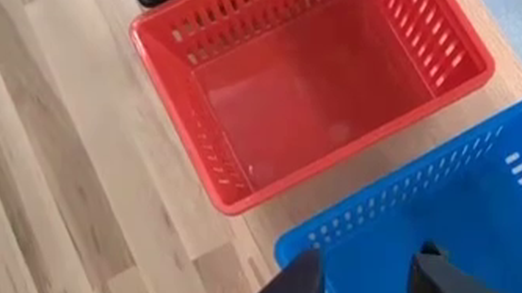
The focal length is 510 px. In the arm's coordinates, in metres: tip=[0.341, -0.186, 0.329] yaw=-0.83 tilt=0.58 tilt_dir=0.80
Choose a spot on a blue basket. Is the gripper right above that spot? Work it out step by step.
Blue basket: pixel (497, 245)
Spot straight below the gripper: (350, 287)
Gap right in the image ≈ 0.085 m
Gap up in the image ≈ 0.024 m
Image right, in the arm's axes = (cos(yaw), sin(yaw)) = (cos(-0.83), sin(-0.83)) = (0.675, -0.738)
Image up, in the arm's axes = (-sin(yaw), cos(yaw)) = (0.738, 0.675)
Move = gap right × image right + gap up × image up = 0.085 × (0.675, -0.738) + 0.024 × (0.738, 0.675) = (0.075, -0.047) m
Target = tip + move = (0.341, -0.186) + (0.075, -0.047) = (0.416, -0.233) m
Distance to move = √(0.075² + (-0.047)²) = 0.089 m
Lined up (within 0.02 m)? 0.089 ≥ 0.02, so no
